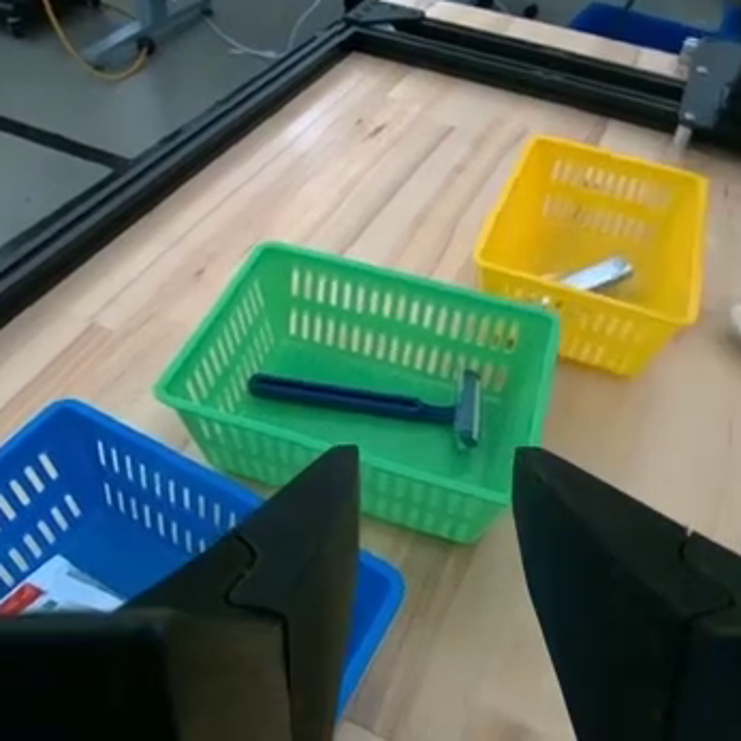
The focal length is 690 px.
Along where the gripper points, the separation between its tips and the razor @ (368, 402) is 22 centimetres.
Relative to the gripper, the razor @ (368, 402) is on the left.
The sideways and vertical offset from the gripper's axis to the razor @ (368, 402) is 2 centimetres to the left and 8 centimetres down.
